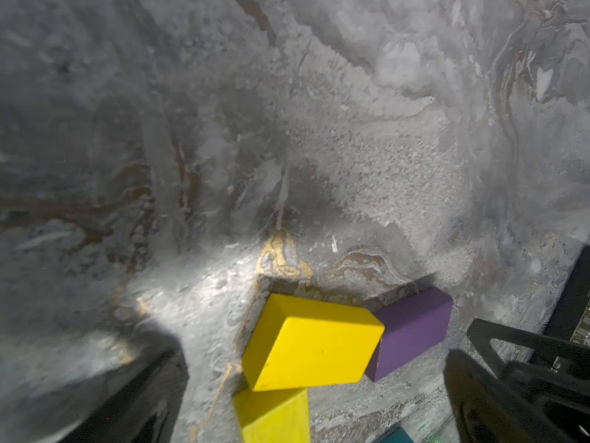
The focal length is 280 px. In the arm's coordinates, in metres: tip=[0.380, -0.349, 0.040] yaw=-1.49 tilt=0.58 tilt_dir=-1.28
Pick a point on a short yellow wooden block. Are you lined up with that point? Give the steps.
Short yellow wooden block: at (311, 344)
Spot straight below the gripper: (296, 342)
Error right in the image ≈ 0.007 m
Error up in the image ≈ -0.005 m
Image right, in the arm's axes = (cos(yaw), sin(yaw)) = (cos(-1.49), sin(-1.49)) = (0.081, -0.997)
Image up, in the arm's axes = (-sin(yaw), cos(yaw)) = (0.997, 0.081)
Move = error right × image right + error up × image up = 0.007 × (0.081, -0.997) + (-0.005) × (0.997, 0.081) = (-0.004, -0.007) m
Goal = tip + move = (0.380, -0.349) + (-0.004, -0.007) = (0.376, -0.356) m
Distance to move = √((-0.004)² + (-0.007)²) = 0.008 m
Lined up (within 0.02 m)? 0.008 < 0.02, so yes
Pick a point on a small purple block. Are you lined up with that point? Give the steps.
Small purple block: at (412, 332)
Spot straight below the gripper: (296, 342)
Error right in the image ≈ 0.071 m
Error up in the image ≈ -0.030 m (measured in the arm's xy plane; from this camera angle, the point appears above the landing spot)
Image right, in the arm's axes = (cos(yaw), sin(yaw)) = (cos(-1.49), sin(-1.49)) = (0.081, -0.997)
Image up, in the arm's axes = (-sin(yaw), cos(yaw)) = (0.997, 0.081)
Move = error right × image right + error up × image up = 0.071 × (0.081, -0.997) + (-0.030) × (0.997, 0.081) = (-0.024, -0.073) m
Goal = tip + move = (0.380, -0.349) + (-0.024, -0.073) = (0.356, -0.422) m
Distance to move = √((-0.024)² + (-0.073)²) = 0.077 m
Lined up (within 0.02 m)? 0.077 ≥ 0.02, so no
